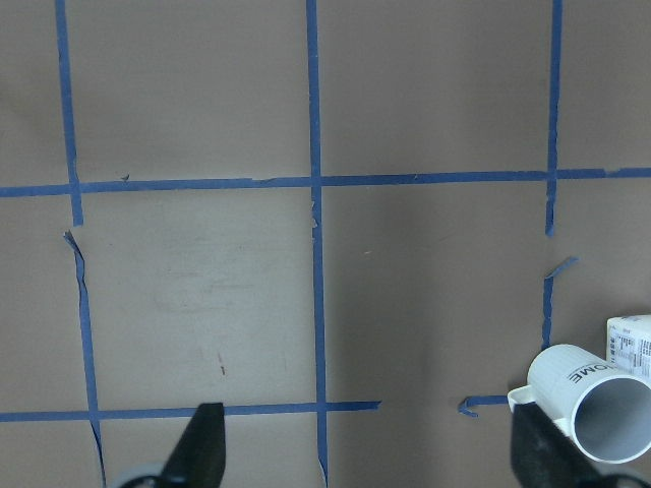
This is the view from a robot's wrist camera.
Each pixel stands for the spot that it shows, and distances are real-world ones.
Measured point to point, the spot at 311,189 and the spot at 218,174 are nine centimetres apart.
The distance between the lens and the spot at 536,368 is forty-eight centimetres.
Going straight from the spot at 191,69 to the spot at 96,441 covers thirty-nine centimetres.
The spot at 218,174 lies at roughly forty-seven centimetres from the camera.
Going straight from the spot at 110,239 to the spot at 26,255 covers eight centimetres.
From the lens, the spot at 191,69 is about forty-five centimetres away.
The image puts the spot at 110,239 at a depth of forty-seven centimetres.
